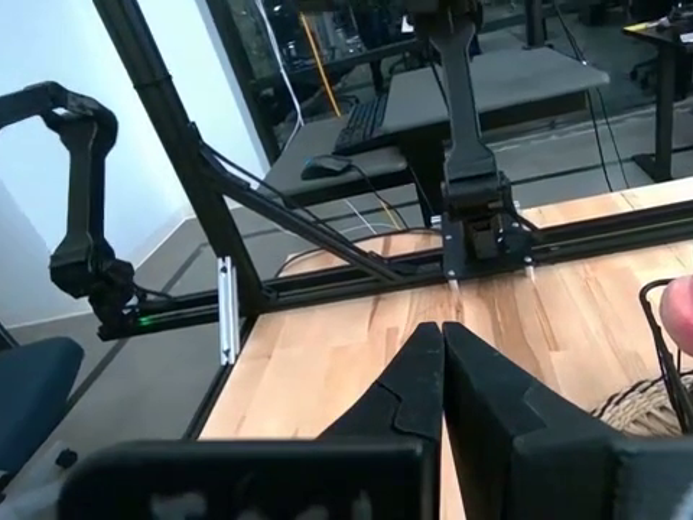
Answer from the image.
The camera sees pixel <689, 200> at a depth of 64 cm.
Comparing pixel <365, 397> and pixel <290, 371>, the more distant object is pixel <290, 371>.
Seen from the camera, pixel <303, 133> lies at a depth of 148 cm.
The camera depth at pixel <493, 467> is 6 cm.
Pixel <689, 200> lies at a distance from pixel <191, 250> of about 318 cm.
As the crow flies, pixel <365, 397> to pixel <303, 133> is 147 cm.
Out of pixel <191, 250> and pixel <52, 231>, closest to the camera is pixel <52, 231>.
